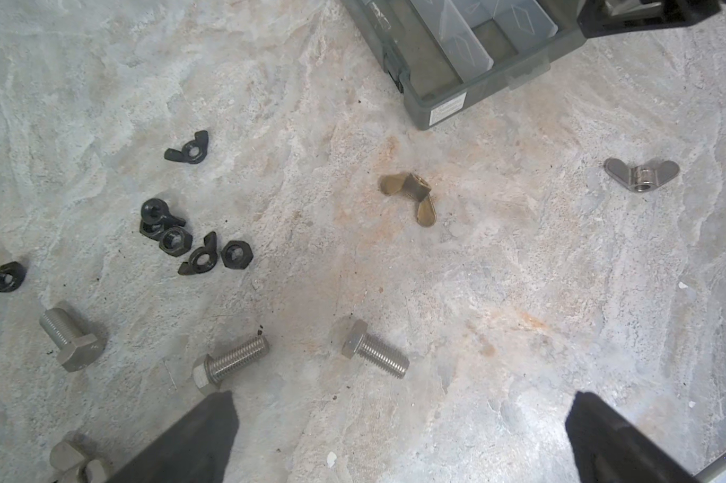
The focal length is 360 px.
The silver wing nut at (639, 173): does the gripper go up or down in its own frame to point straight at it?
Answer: It's down.
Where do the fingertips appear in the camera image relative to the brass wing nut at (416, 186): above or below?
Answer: In the camera image, the fingertips are below the brass wing nut at (416, 186).
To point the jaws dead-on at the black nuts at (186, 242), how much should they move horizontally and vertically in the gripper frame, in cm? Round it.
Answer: Move 17 centimetres left and 7 centimetres down.
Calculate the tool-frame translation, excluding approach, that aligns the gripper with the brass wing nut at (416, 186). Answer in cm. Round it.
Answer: You'd move 1 centimetre right and 3 centimetres down.
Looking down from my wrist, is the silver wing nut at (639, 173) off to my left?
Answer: No.
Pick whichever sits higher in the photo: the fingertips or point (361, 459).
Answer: The fingertips are higher in the photo.
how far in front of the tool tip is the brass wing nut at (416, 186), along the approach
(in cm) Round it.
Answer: 21 centimetres more.
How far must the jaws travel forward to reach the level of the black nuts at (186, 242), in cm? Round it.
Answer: Around 19 centimetres to go.
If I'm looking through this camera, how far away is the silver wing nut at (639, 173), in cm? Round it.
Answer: It's roughly 31 centimetres from the lens.
